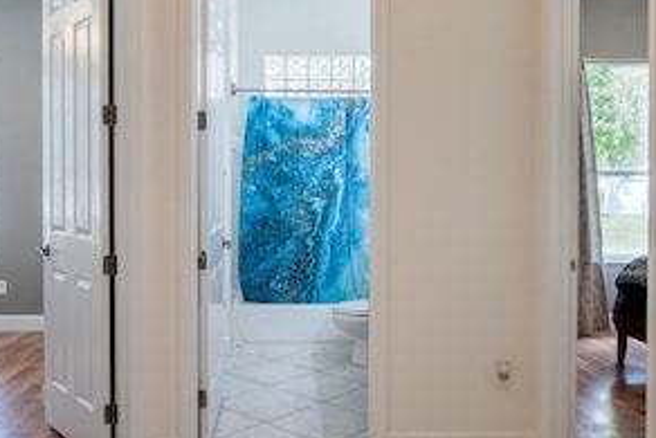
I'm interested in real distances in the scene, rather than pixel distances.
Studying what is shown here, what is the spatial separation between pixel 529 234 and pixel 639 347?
2.63 meters

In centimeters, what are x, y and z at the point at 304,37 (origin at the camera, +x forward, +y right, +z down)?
(489, -20, -145)

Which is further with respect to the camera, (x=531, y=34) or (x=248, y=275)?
(x=248, y=275)

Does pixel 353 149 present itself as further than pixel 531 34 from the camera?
Yes

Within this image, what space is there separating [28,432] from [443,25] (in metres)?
2.78

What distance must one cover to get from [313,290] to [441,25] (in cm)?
250

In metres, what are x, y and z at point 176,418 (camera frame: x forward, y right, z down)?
(2.70, -0.67, 0.87)

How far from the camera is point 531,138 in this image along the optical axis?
275 cm

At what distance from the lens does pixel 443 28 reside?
2712 mm

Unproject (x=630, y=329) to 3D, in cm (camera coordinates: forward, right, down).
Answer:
(417, 198, 72)

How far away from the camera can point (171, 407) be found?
2692mm

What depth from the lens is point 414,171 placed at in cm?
274

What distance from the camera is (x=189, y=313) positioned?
2.69 meters

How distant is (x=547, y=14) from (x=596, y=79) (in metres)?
3.21

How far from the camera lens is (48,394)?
3081 millimetres

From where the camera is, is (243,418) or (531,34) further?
(243,418)

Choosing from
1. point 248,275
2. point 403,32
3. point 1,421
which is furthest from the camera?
point 248,275

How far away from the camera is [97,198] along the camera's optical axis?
260cm

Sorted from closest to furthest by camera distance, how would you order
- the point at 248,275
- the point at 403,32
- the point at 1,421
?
the point at 403,32, the point at 1,421, the point at 248,275

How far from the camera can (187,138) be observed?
267 centimetres

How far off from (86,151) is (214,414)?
1.40m

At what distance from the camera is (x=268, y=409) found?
337 centimetres

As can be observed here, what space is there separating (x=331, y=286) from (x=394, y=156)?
85.0 inches
